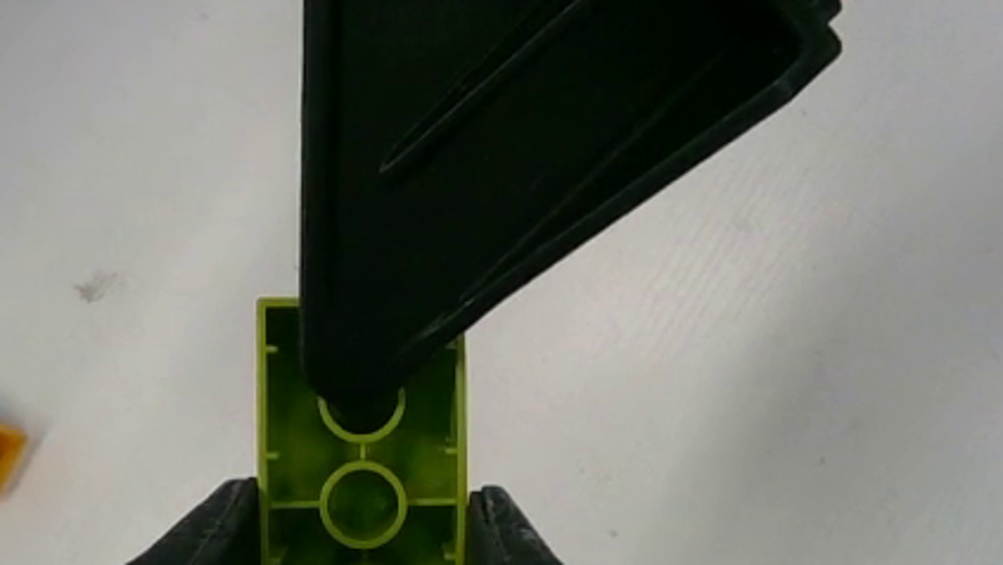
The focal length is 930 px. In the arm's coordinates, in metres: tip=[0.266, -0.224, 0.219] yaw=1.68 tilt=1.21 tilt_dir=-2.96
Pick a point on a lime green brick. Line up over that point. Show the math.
Lime green brick: pixel (363, 492)
Spot straight below the gripper: (354, 506)
Gap right in the image: about 0.004 m
Gap up in the image: about 0.000 m
Image right, in the arm's axes = (cos(yaw), sin(yaw)) = (cos(1.68), sin(1.68)) = (-0.109, 0.994)
Image up, in the arm's axes = (-sin(yaw), cos(yaw)) = (-0.994, -0.109)
Move = gap right * image right + gap up * image up = 0.004 * (-0.109, 0.994) + 0.000 * (-0.994, -0.109) = (0.000, 0.004) m
New position = tip + move = (0.266, -0.224) + (0.000, 0.004) = (0.266, -0.220) m
Length of the move = sqrt(0.000^2 + 0.004^2) = 0.004 m
Lined up to begin with (within 0.02 m)? 0.004 < 0.02, so yes
